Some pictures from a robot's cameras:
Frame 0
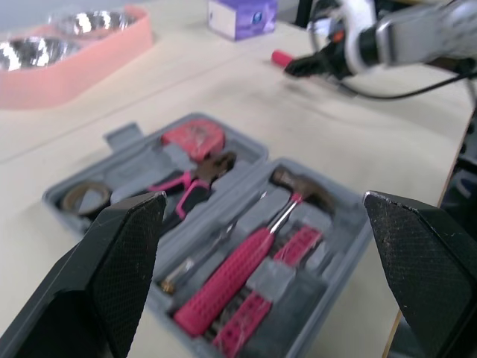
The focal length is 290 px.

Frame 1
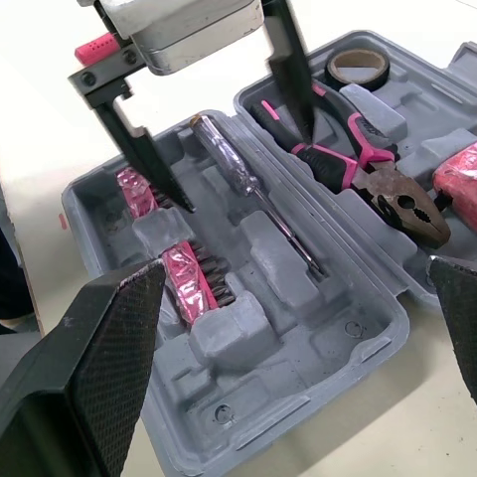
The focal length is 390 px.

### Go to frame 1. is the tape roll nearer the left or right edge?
right

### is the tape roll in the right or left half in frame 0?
left

